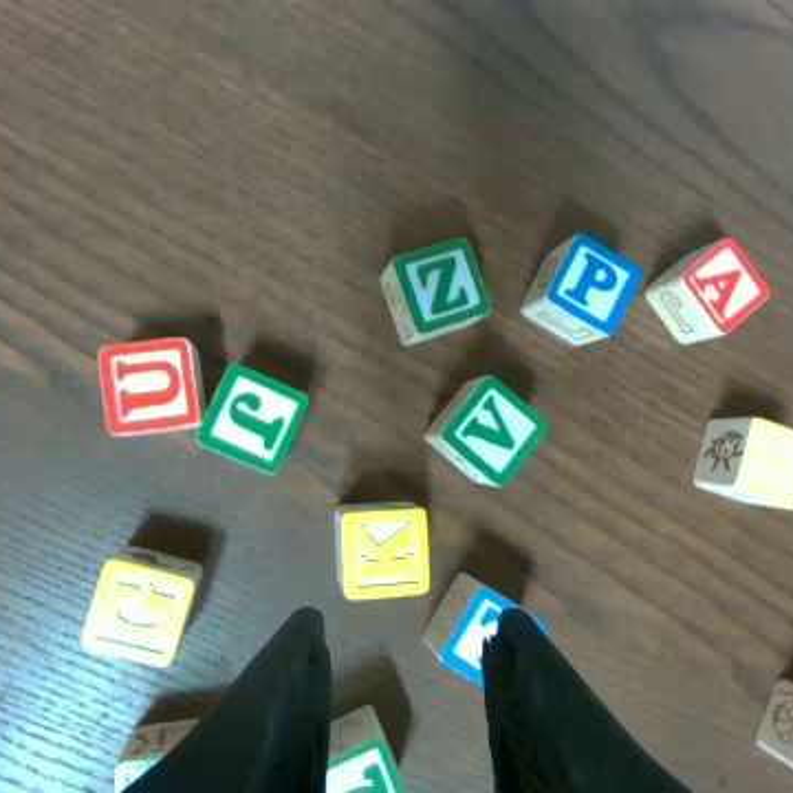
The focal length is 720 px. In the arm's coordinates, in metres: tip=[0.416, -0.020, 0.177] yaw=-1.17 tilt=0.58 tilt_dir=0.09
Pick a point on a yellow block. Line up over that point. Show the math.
Yellow block: at (384, 536)
Going straight down, the gripper lands at: (302, 526)
Error right in the image ≈ 0.026 m
Error up in the image ≈ -0.001 m
Image right, in the arm's axes = (cos(yaw), sin(yaw)) = (cos(-1.17), sin(-1.17)) = (0.390, -0.921)
Image up, in the arm's axes = (-sin(yaw), cos(yaw)) = (0.921, 0.390)
Move = error right * image right + error up * image up = 0.026 * (0.390, -0.921) + (-0.001) * (0.921, 0.390) = (0.009, -0.024) m
New position = tip + move = (0.416, -0.020) + (0.009, -0.024) = (0.425, -0.044) m
Distance to move = sqrt(0.009^2 + (-0.024)^2) = 0.026 m
Lined up before the move (within 0.02 m)? 0.026 >= 0.02, so no
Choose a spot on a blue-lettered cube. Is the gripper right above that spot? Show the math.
Blue-lettered cube: at (589, 278)
Going straight down, the gripper lands at: (302, 526)
Error right in the image ≈ 0.102 m
Error up in the image ≈ 0.094 m
Image right, in the arm's axes = (cos(yaw), sin(yaw)) = (cos(-1.17), sin(-1.17)) = (0.390, -0.921)
Image up, in the arm's axes = (-sin(yaw), cos(yaw)) = (0.921, 0.390)
Move = error right * image right + error up * image up = 0.102 * (0.390, -0.921) + 0.094 * (0.921, 0.390) = (0.126, -0.057) m
New position = tip + move = (0.416, -0.020) + (0.126, -0.057) = (0.542, -0.077) m
Distance to move = sqrt(0.126^2 + (-0.057)^2) = 0.138 m
Lined up (within 0.02 m)? 0.138 >= 0.02, so no
